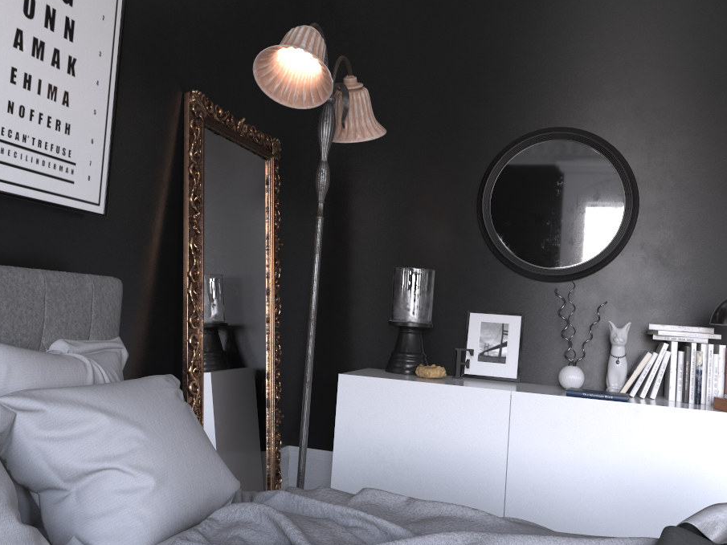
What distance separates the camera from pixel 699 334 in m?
3.66

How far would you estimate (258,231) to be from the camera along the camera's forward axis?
3887 mm

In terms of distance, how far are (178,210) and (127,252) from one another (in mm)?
422

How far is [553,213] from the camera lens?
4.22m

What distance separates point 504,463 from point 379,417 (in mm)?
681

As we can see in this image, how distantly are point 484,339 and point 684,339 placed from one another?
1.09 metres

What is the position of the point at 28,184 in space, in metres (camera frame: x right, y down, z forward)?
(-1.09, -0.29, 2.30)

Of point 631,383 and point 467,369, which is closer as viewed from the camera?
point 631,383

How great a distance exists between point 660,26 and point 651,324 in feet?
5.76

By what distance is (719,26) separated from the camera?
13.3 feet

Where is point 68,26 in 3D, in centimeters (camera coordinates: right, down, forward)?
(-101, -85, 244)

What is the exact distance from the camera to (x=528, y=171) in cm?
428

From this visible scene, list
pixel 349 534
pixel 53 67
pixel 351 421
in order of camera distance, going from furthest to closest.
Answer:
pixel 351 421 → pixel 53 67 → pixel 349 534

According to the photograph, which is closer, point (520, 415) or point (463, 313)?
point (520, 415)

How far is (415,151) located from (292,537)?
3.29m

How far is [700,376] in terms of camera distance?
3.61 metres

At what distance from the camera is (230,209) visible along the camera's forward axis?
11.7ft

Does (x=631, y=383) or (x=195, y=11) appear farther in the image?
(x=631, y=383)

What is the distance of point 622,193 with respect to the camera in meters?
4.11

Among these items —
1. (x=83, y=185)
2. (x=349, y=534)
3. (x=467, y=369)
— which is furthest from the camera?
(x=467, y=369)

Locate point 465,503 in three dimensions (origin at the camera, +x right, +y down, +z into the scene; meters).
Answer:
(0.52, 1.18, 3.64)

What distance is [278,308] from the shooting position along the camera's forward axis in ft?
13.3

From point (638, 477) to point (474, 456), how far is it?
780 mm
